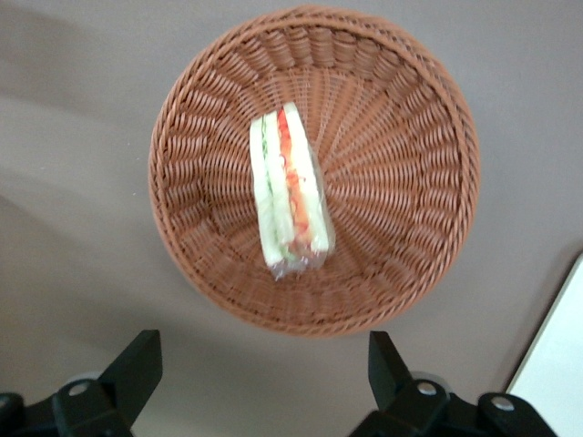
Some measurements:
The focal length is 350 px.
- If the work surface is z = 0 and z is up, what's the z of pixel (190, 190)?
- 0.022 metres
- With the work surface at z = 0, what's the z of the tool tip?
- 0.220 metres
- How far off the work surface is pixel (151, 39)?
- 0.000 metres
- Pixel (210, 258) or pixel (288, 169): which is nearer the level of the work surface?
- pixel (210, 258)
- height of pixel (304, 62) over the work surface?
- 0.016 metres
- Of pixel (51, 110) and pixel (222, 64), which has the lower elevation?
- pixel (51, 110)
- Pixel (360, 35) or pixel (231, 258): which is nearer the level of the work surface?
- pixel (231, 258)
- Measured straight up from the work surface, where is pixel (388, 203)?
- 0.016 metres
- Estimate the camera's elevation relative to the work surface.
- 0.366 metres
